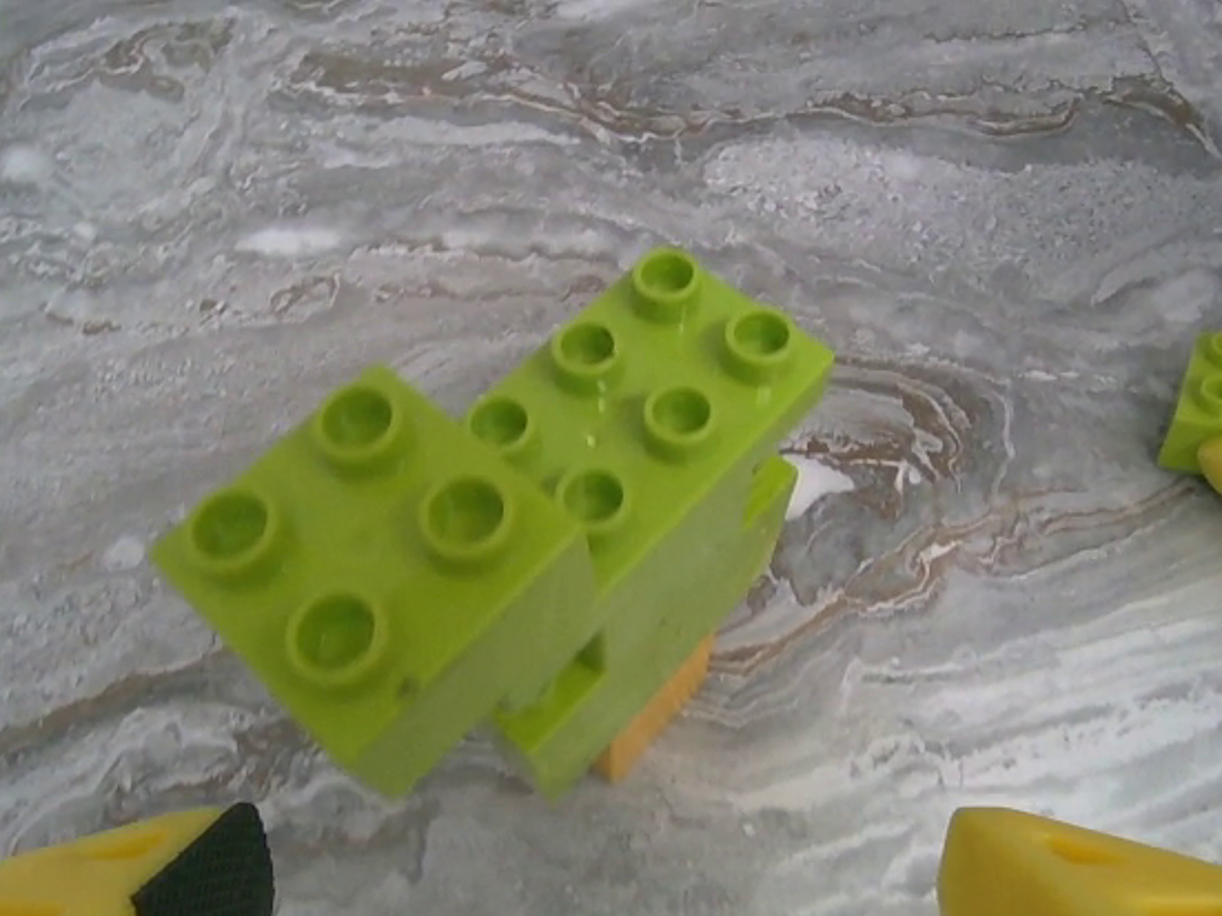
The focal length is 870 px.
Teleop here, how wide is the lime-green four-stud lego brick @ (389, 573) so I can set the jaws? Best guess: 3.0 centimeters.
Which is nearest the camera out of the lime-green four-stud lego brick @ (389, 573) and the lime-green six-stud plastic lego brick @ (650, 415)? It looks like the lime-green four-stud lego brick is nearer.
